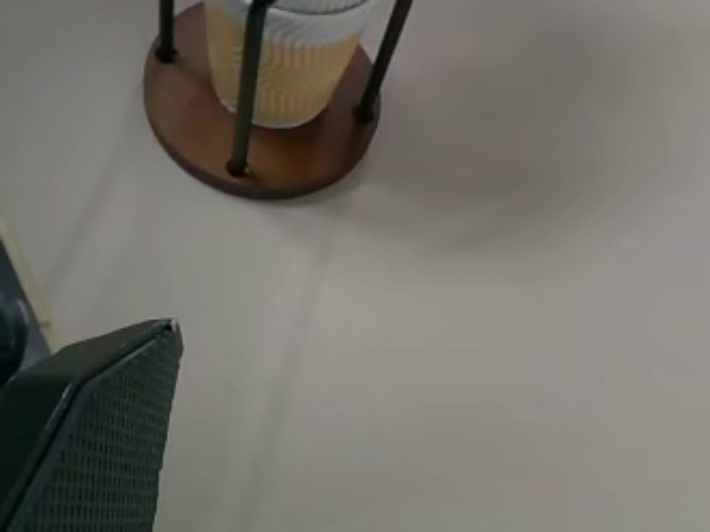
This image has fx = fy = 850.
**Question:** How far from the spot at <357, 425> is the spot at <211, 183>? Answer in centimeters.
**Answer:** 11.8

**Question:** Between the spot at <288, 410> and the spot at <578, 219>, which is further from where the shot was taken?
**Answer:** spot at <578, 219>

**Question:** Check whether the distance from the camera to the spot at <99, 234> is below 71 centimetres. Write 1 for yes and 0 for no.
**Answer:** 1

**Question:** In this picture, how far from the camera is the spot at <31, 226>? Answer in centimeters.
**Answer:** 34.1

